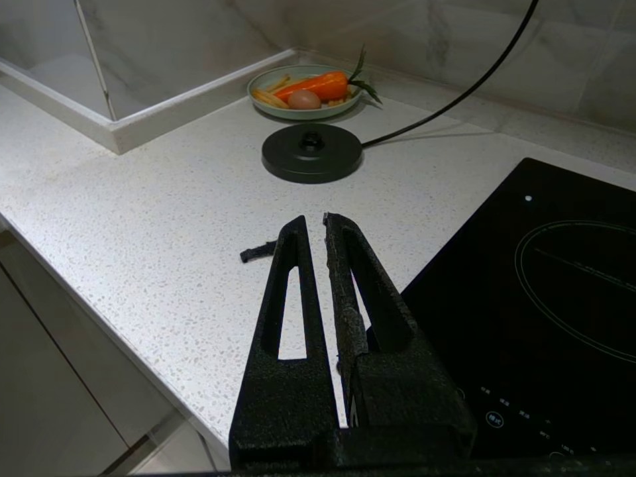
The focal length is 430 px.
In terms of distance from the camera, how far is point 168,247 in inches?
18.37

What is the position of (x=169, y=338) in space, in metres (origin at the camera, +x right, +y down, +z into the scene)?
(-0.135, 0.090, 0.377)

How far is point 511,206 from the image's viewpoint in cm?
51.9

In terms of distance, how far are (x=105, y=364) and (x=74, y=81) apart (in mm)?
533

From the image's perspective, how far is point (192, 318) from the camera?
39.4 cm

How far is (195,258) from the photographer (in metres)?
0.45

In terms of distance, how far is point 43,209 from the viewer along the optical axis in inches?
20.21

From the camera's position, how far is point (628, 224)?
49.4cm

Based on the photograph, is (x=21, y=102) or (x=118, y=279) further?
(x=21, y=102)

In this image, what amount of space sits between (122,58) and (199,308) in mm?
385

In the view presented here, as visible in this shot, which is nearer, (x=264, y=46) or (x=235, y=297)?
(x=235, y=297)

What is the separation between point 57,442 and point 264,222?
699mm

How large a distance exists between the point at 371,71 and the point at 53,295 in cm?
65.2

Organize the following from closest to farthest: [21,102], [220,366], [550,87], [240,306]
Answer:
[220,366] < [240,306] < [550,87] < [21,102]

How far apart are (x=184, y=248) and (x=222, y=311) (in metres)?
0.10

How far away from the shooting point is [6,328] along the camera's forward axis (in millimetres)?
622

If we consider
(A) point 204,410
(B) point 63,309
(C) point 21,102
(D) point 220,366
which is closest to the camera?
(A) point 204,410

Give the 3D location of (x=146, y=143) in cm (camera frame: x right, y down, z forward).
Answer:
(-26.4, -14.6, 63.5)

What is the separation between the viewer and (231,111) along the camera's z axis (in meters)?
0.72

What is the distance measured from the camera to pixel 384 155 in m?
0.61

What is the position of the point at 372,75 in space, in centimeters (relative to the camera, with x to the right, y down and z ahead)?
(9.3, -28.4, 74.9)

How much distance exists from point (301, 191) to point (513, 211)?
0.25m

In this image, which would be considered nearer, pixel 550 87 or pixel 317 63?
pixel 550 87
